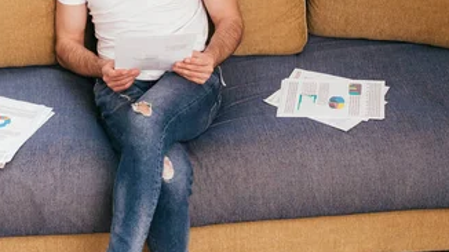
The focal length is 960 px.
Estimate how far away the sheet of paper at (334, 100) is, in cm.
270.7
